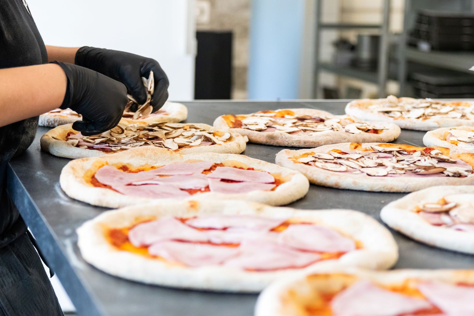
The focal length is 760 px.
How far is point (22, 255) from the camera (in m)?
1.121
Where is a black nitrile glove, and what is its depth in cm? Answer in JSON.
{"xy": [126, 72], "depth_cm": 122.0}
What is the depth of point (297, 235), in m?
0.799
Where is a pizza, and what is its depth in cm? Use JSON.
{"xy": [231, 244], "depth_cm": 78.9}
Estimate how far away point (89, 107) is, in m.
1.070
